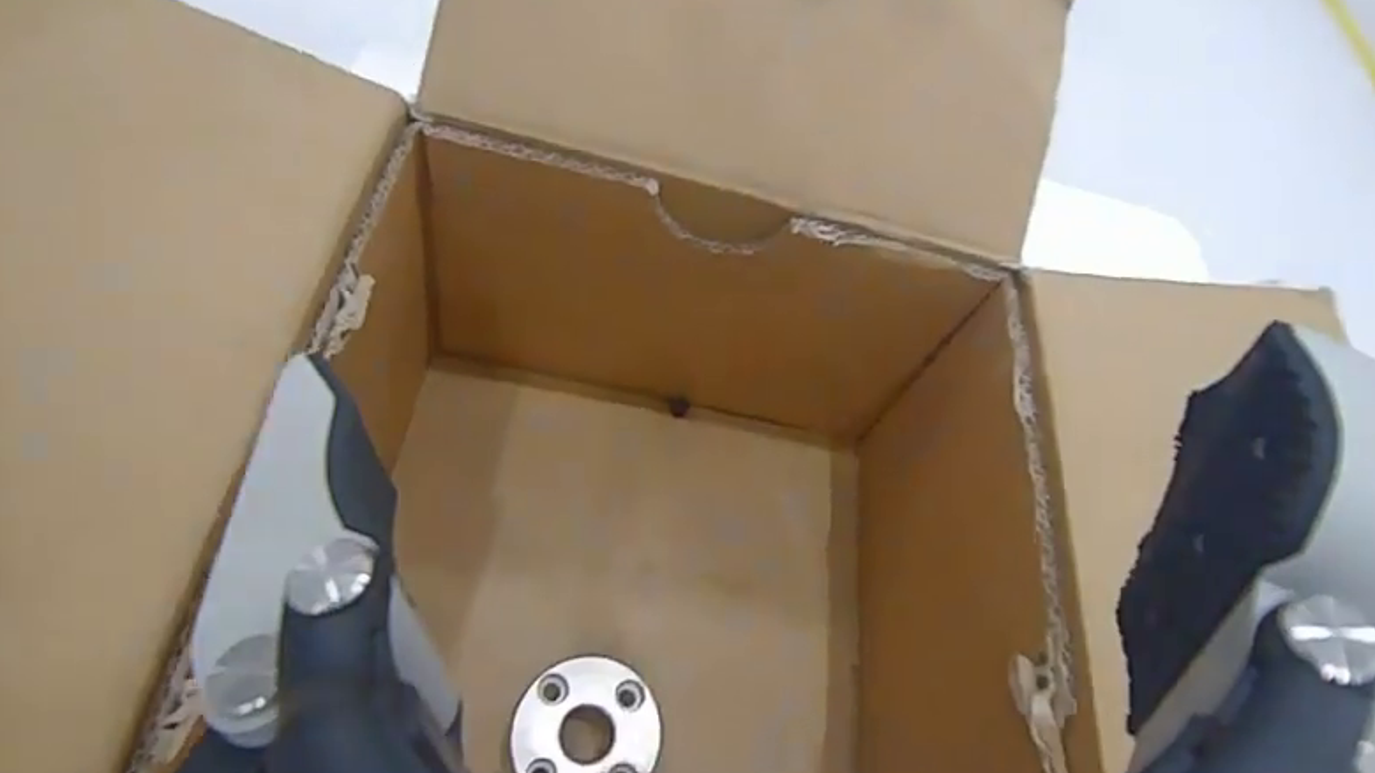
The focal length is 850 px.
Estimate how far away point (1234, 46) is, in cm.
221.7
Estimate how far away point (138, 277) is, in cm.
21.4
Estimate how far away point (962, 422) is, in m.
0.333
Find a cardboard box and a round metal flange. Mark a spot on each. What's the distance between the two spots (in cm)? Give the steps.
Cardboard box: pixel (696, 357), depth ≈ 38.1 cm
Round metal flange: pixel (618, 719), depth ≈ 32.3 cm
Gap across the image ≈ 13.7 cm
Depth gap = 38.1 - 32.3 = 5.8 cm
Total distance = √(gap across the image² + depth gap²) = √(13.7² + 5.8²) = 14.9 cm
